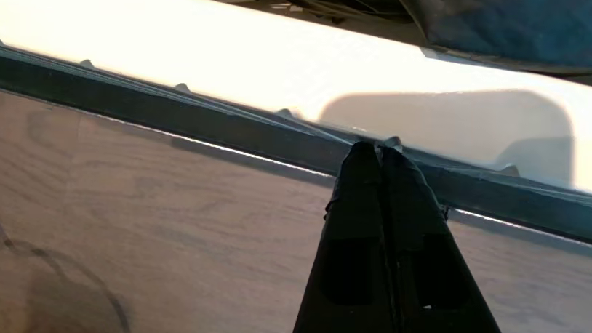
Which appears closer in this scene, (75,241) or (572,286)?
(572,286)

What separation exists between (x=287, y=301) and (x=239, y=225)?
101 mm

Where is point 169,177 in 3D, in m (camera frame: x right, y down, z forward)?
(-0.145, 0.013, 0.552)

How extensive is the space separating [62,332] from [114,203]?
0.175 m

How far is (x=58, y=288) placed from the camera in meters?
0.585

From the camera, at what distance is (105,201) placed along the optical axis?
0.569 metres

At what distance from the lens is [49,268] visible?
0.587 m

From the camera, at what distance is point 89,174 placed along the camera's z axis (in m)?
0.572

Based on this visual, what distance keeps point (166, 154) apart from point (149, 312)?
187 mm

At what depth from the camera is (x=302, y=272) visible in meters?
0.523

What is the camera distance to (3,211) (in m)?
0.598

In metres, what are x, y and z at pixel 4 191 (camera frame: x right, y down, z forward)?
(-0.355, 0.031, 0.597)

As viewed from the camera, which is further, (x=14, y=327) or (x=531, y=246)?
(x=14, y=327)

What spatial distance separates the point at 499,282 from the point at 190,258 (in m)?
0.343

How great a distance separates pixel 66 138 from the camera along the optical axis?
22.74 inches

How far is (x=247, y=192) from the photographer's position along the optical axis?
532 mm
